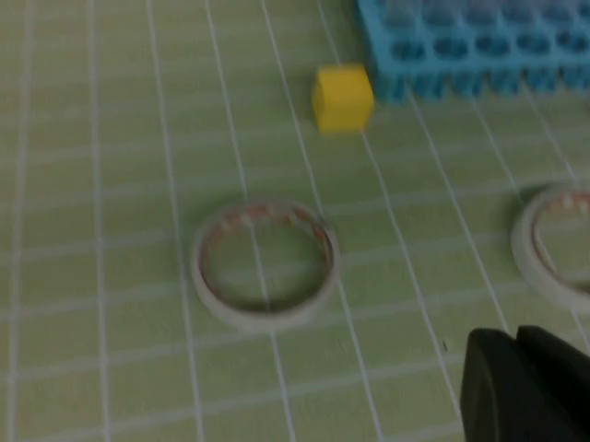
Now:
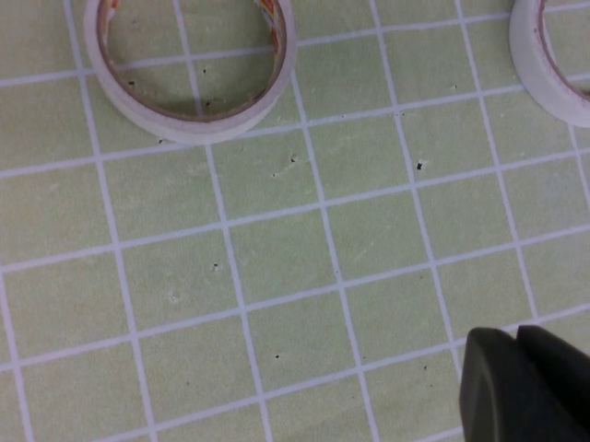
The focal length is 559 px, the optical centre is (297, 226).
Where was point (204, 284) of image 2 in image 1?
out of view
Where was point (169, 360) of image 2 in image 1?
out of view
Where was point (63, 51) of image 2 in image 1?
[173, 275]
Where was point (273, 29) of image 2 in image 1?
[325, 252]
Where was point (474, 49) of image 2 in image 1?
[486, 259]
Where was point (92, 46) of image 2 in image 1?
[196, 272]
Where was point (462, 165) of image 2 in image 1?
hidden
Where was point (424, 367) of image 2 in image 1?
out of view
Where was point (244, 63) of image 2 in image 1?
[304, 277]
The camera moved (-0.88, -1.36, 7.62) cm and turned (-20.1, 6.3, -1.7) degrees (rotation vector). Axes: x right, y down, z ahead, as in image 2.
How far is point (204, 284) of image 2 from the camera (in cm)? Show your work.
In image 1: out of view, so can't triangulate
Depth by eye ≈ 26.4 cm
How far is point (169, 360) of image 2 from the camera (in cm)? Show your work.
In image 1: out of view, so can't triangulate
Depth by eye ≈ 25.6 cm
